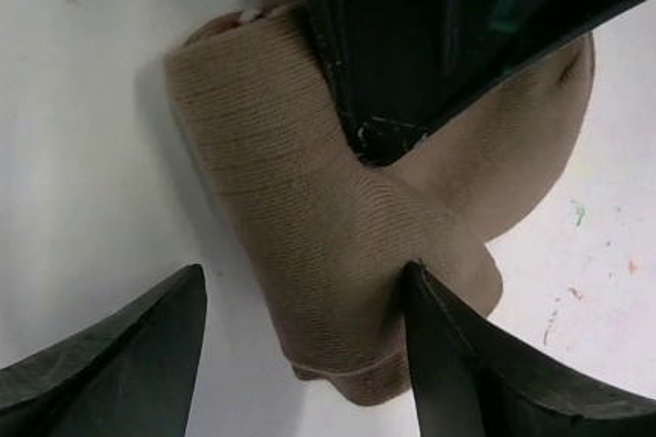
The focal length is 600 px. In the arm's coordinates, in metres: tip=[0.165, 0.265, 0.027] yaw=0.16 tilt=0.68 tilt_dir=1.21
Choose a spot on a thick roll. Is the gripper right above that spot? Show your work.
Thick roll: at (311, 209)
Going straight down, the gripper lands at: (302, 280)
Gap right in the picture ~ -0.002 m
Gap up in the picture ~ 0.022 m
Picture right, in the arm's axes = (cos(yaw), sin(yaw)) = (cos(0.16), sin(0.16)) = (0.987, 0.159)
Picture up, in the arm's axes = (-sin(yaw), cos(yaw)) = (-0.159, 0.987)
Move = gap right * picture right + gap up * picture up = -0.002 * (0.987, 0.159) + 0.022 * (-0.159, 0.987) = (-0.005, 0.021) m
New position = tip + move = (0.165, 0.265) + (-0.005, 0.021) = (0.160, 0.286) m
Distance to move = sqrt((-0.005)**2 + 0.021**2) = 0.022 m
Lined up (within 0.02 m)? 0.022 >= 0.02, so no
